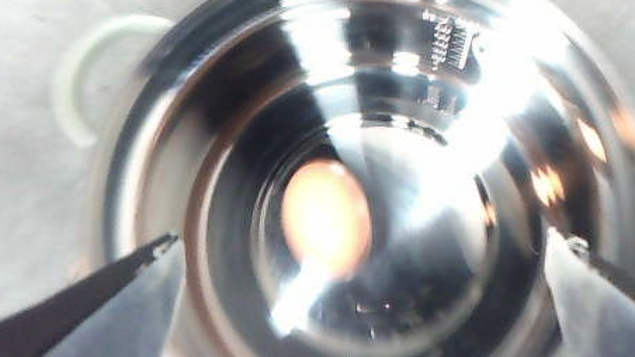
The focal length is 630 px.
To be level with the egg seen at (326, 217), the gripper must still advance 19.6 cm.
The egg seen at (326, 217) lies to the gripper's left.
